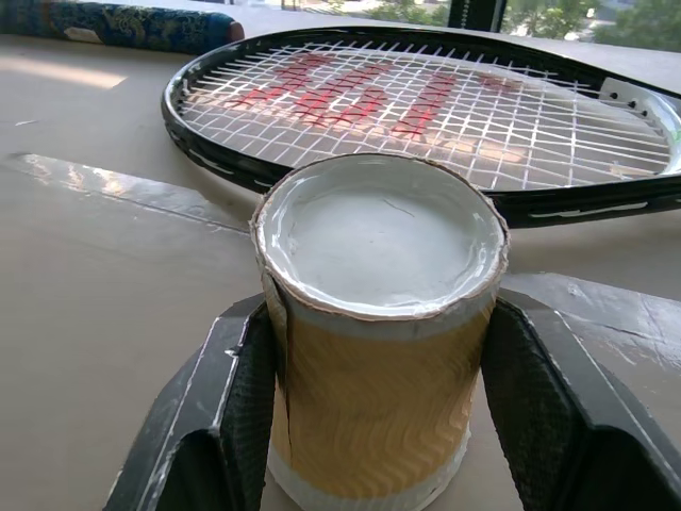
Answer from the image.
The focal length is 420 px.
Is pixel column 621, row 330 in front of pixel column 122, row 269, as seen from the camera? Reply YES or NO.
YES
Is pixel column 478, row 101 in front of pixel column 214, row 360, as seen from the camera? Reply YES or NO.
NO
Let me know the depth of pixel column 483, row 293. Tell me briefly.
Pixel column 483, row 293 sits about 7.7 centimeters away.
